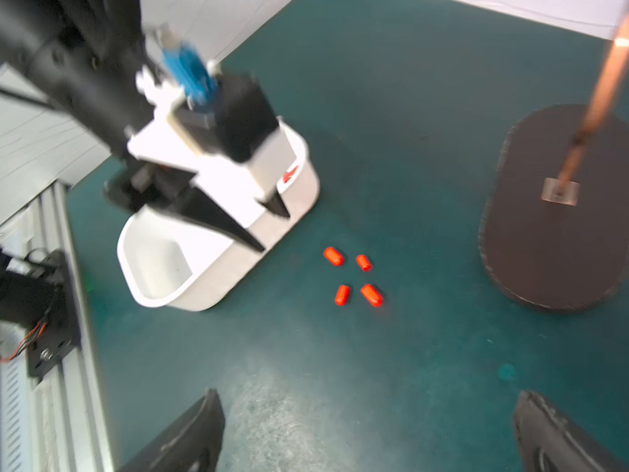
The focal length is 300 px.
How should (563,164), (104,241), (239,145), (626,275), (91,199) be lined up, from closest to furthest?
(239,145), (626,275), (563,164), (104,241), (91,199)

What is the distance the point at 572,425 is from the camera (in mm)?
63

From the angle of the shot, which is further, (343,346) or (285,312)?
(285,312)

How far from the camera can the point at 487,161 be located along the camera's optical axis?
0.34m

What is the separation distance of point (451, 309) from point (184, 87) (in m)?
0.27

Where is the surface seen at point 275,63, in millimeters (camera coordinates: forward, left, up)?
(646, 73, 327)

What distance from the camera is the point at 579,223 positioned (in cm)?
25.2

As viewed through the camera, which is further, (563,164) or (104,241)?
(104,241)

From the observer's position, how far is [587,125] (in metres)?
0.18

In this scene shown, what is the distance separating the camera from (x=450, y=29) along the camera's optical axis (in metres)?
0.49

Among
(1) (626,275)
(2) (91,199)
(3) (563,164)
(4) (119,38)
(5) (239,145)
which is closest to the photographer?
(5) (239,145)

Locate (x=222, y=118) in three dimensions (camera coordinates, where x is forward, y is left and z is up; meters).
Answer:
(0.145, 0.039, 0.049)

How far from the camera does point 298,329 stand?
0.34 m

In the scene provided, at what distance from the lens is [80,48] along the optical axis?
0.20 meters

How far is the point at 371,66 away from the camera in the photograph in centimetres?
52.1

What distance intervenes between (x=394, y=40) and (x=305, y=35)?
213 millimetres

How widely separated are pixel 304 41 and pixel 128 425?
661 mm

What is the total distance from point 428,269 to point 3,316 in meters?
0.56

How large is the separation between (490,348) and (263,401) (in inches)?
9.04

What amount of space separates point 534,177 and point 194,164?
31.5 centimetres

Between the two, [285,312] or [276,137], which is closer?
[276,137]

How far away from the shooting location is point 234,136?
0.15 m

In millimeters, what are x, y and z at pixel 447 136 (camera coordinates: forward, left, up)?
(385, -179, 123)
